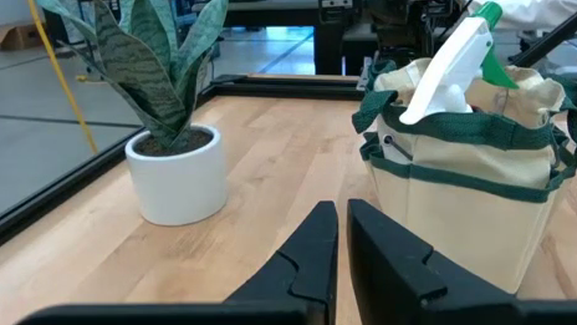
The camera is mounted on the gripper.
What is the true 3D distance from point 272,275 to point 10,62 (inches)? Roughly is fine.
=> 254 inches
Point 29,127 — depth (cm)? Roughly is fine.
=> 315 centimetres
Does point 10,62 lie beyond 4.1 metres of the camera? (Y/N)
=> Y
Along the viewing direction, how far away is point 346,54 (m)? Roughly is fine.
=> 1.05 metres
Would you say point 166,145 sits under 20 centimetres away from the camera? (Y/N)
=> N
